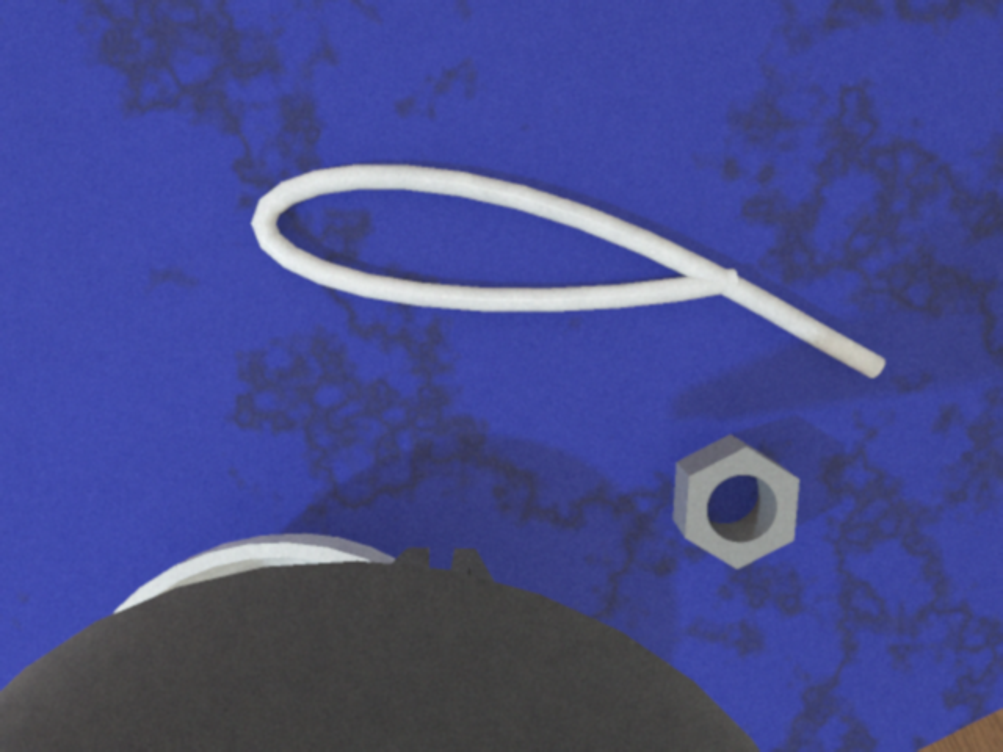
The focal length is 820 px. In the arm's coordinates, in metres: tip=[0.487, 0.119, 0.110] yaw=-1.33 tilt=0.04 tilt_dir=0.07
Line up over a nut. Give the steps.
Nut: at (751, 528)
Spot straight below the gripper: (455, 481)
Gap right in the picture ~ 0.072 m
Gap up in the picture ~ -0.008 m
Picture right, in the arm's axes = (cos(yaw), sin(yaw)) = (cos(-1.33), sin(-1.33)) = (0.238, -0.971)
Picture up, in the arm's axes = (-sin(yaw), cos(yaw)) = (0.971, 0.238)
Move = gap right * picture right + gap up * picture up = 0.072 * (0.238, -0.971) + (-0.008) * (0.971, 0.238) = (0.009, -0.072) m
New position = tip + move = (0.487, 0.119) + (0.009, -0.072) = (0.496, 0.047) m
Distance to move = sqrt(0.009**2 + (-0.072)**2) = 0.073 m
Lined up already (within 0.02 m)? 0.073 >= 0.02, so no
